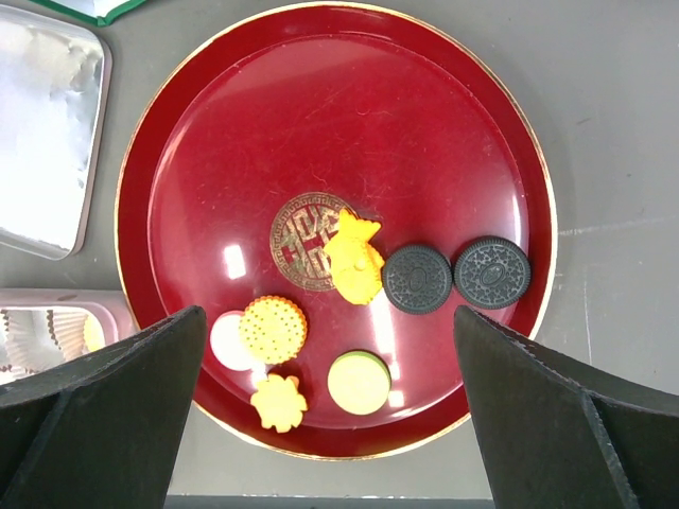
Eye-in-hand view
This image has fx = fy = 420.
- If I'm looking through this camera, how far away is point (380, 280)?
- Roughly 0.27 meters.
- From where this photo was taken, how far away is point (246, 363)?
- Point (246, 363) sits about 0.31 meters away.
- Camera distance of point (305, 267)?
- 0.30 meters.
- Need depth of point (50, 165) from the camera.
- Somewhere near 0.35 meters.
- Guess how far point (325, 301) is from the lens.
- Depth: 0.30 meters.
